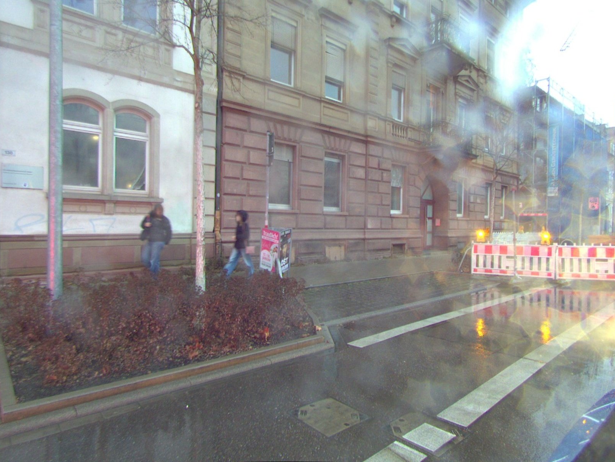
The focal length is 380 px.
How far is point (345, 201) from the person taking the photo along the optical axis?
43.9 feet

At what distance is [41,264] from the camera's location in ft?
24.1

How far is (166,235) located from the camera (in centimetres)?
815

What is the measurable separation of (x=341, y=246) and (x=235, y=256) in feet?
17.2

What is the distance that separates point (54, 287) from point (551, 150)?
25454mm

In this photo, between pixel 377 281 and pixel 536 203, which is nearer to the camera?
pixel 377 281

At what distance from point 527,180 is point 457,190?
9.13 meters

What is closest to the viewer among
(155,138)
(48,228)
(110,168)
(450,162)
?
(48,228)

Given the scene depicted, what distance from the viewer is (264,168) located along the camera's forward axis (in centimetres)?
1087

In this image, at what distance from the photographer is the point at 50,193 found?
7.33 m

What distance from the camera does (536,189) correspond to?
26.0m

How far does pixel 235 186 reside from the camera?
10.2m

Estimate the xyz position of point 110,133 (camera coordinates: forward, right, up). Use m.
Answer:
(8.17, -4.34, 2.06)

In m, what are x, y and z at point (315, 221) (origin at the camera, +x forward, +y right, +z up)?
(12.30, 0.24, 0.30)

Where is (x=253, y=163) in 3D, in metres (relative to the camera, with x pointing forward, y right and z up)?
(10.62, -1.52, 1.81)

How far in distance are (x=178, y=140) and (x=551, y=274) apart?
1081 cm

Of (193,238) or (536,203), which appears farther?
(536,203)

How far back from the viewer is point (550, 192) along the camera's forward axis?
23.0 metres

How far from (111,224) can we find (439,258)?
11591 millimetres

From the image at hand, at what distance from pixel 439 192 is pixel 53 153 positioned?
15.9 metres

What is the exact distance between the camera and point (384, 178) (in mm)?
14548

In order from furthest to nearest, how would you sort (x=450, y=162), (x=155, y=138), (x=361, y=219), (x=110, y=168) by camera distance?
1. (x=450, y=162)
2. (x=361, y=219)
3. (x=155, y=138)
4. (x=110, y=168)

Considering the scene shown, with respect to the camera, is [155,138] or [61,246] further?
[155,138]
